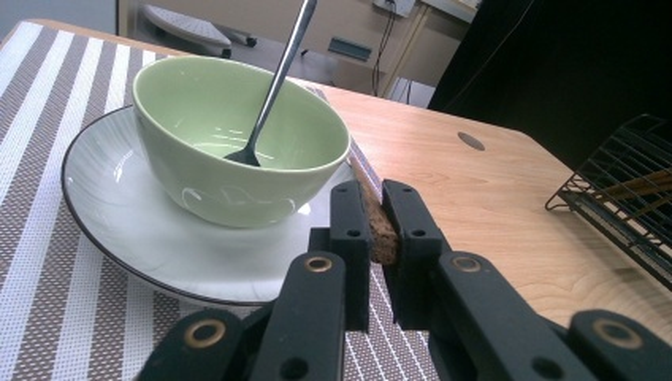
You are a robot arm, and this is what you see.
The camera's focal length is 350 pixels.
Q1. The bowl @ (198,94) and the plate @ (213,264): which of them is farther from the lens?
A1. bowl

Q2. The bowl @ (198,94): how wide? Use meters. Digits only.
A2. 0.094

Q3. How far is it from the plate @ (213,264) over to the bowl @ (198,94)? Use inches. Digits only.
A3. 4.4

